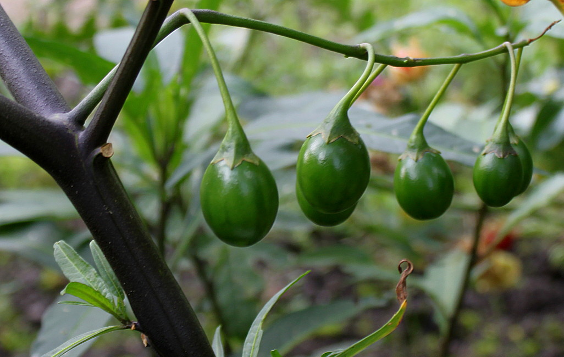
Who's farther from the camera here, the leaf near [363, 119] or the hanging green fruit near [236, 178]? Of the leaf near [363, 119] and the hanging green fruit near [236, 178], the more distant from the viewpoint is the leaf.
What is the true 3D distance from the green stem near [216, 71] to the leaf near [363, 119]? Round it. Straight-line distance, the green stem near [216, 71] to the leaf near [363, 119]: 5 in.
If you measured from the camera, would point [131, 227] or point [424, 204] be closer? Between point [131, 227] and point [424, 204], the one more in the foreground is point [131, 227].
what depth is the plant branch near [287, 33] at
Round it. The plant branch near [287, 33] sits 7 in from the camera.
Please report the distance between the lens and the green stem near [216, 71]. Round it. Measured from the camera, the green stem near [216, 71] is 7 in away.
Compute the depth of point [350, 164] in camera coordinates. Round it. Point [350, 164] has a depth from the camera of 7 in.
